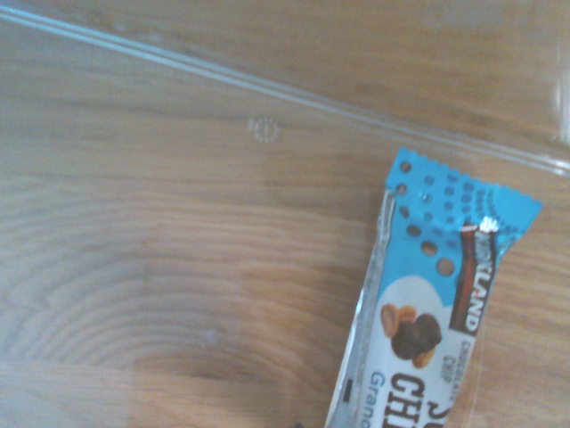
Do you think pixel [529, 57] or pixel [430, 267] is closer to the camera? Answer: Pixel [430, 267]
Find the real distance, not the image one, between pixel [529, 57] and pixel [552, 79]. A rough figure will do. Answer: 11 millimeters
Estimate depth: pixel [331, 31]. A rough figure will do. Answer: 176 millimeters
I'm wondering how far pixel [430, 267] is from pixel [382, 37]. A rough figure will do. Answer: 77 millimeters
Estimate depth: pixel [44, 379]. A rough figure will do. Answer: 164 millimeters
